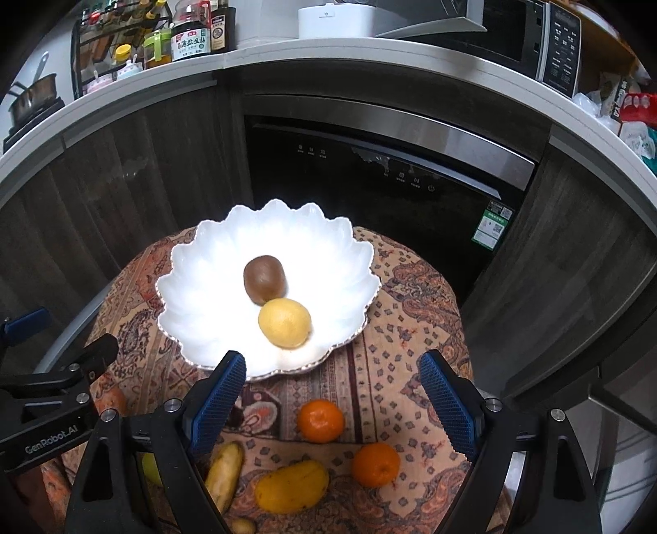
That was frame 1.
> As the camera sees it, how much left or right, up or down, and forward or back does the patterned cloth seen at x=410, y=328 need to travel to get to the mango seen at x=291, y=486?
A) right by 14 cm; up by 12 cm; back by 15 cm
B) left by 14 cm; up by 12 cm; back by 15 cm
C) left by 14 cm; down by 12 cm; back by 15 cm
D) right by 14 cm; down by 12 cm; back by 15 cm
C) left by 14 cm; down by 12 cm; back by 15 cm
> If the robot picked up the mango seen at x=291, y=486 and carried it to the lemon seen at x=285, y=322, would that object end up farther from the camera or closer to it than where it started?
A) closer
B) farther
B) farther
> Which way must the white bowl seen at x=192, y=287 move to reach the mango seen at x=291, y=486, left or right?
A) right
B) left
A) right
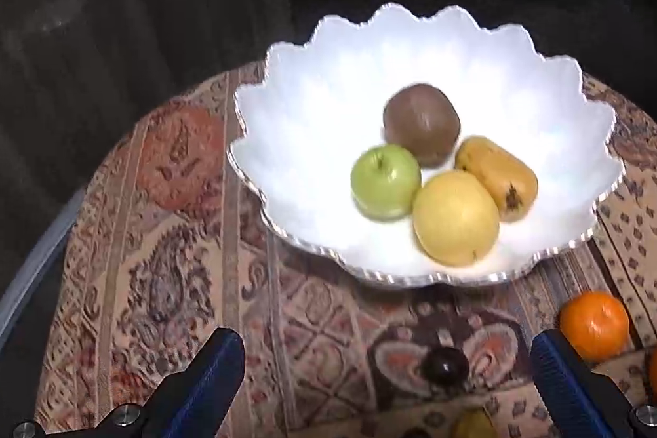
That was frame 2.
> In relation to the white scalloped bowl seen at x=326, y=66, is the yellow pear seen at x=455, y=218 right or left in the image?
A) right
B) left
A) right
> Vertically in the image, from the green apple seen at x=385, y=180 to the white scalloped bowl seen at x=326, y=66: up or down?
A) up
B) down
A) up
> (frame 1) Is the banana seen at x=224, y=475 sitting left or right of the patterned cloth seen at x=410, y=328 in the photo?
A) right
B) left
B) left
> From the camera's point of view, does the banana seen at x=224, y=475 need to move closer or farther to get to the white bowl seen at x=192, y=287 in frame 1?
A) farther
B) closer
A) farther
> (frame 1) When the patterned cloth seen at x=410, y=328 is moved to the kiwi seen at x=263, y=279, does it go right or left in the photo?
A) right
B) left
B) left
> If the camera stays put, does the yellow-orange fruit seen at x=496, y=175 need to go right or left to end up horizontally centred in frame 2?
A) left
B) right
A) left
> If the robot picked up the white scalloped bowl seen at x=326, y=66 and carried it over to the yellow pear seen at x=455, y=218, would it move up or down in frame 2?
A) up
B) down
B) down
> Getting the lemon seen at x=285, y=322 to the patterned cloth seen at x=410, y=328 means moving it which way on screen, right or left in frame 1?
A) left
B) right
B) right
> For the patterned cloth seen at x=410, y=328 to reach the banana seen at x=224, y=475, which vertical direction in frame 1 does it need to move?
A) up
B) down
B) down
